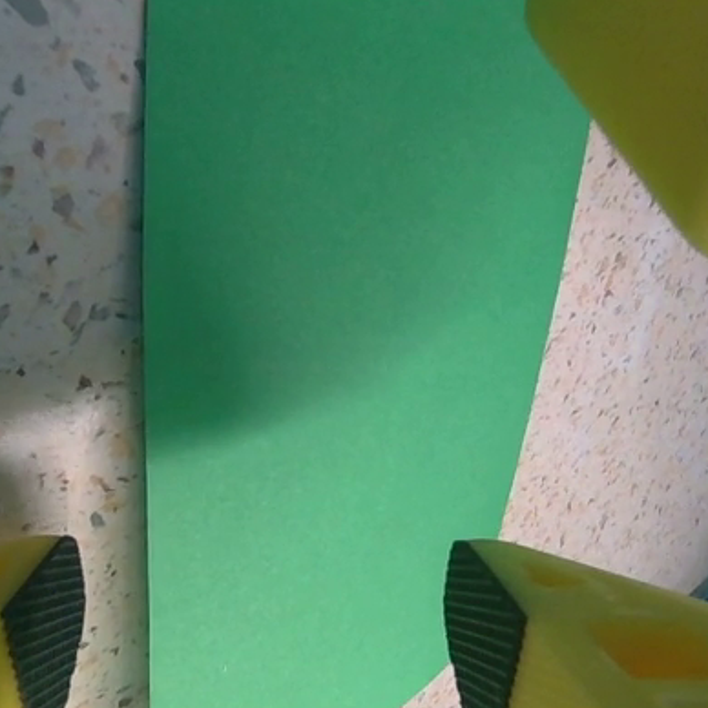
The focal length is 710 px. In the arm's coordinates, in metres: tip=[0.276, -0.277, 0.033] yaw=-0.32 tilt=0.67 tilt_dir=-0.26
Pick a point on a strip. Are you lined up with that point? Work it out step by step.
Strip: pixel (345, 331)
Where the gripper would land if lowered vertically: (174, 486)
Error right in the picture ~ 0.034 m
Error up in the picture ~ 0.016 m
Picture right, in the arm's axes = (cos(yaw), sin(yaw)) = (cos(-0.32), sin(-0.32)) = (0.949, -0.315)
Picture up, in the arm's axes = (-sin(yaw), cos(yaw)) = (0.315, 0.949)
Move = error right * picture right + error up * picture up = 0.034 * (0.949, -0.315) + 0.016 * (0.315, 0.949) = (0.037, 0.004) m
New position = tip + move = (0.276, -0.277) + (0.037, 0.004) = (0.313, -0.273) m
Distance to move = sqrt(0.037**2 + 0.004**2) = 0.037 m
Lined up (within 0.02 m)? 0.037 >= 0.02, so no
